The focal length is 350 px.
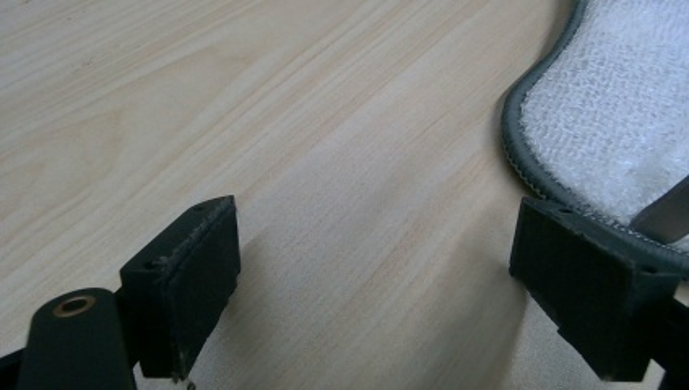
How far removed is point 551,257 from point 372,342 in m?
0.049

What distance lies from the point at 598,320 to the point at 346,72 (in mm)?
116

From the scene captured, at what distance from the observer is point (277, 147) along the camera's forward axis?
0.408 ft

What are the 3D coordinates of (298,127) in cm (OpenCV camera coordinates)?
(-1.7, -2.5, 12.9)

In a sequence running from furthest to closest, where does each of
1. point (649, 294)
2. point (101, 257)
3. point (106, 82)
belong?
point (106, 82)
point (101, 257)
point (649, 294)

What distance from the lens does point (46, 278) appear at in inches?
4.05

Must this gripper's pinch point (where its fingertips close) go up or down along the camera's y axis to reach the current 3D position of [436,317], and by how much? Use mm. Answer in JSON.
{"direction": "down", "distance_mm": 27}

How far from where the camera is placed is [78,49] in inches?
5.82

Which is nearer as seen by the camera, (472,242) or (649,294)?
(649,294)

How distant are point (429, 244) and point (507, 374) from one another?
40mm

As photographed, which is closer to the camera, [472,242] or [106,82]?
[472,242]

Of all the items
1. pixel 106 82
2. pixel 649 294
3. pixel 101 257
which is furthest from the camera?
pixel 106 82

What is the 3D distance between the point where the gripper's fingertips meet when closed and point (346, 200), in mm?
11

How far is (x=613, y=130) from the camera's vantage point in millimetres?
115

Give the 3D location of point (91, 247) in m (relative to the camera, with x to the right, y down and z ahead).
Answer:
(-0.078, 0.016, 0.107)

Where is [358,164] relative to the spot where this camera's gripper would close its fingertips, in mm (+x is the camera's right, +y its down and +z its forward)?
(-5, -18, 8)

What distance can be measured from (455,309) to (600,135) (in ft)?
0.247

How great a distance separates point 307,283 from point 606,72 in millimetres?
130

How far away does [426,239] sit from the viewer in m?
0.109

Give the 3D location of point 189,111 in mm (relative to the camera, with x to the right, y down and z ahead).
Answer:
(-58, -32, 132)

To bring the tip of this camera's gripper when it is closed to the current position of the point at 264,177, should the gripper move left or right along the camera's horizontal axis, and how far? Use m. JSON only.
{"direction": "left", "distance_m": 0.037}

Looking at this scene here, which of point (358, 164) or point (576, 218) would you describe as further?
point (358, 164)

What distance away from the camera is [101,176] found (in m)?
0.119

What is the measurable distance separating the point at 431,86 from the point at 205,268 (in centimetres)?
10.7

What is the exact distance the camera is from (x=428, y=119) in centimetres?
13.1

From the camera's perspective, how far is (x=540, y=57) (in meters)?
0.147

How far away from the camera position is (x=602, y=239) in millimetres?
66
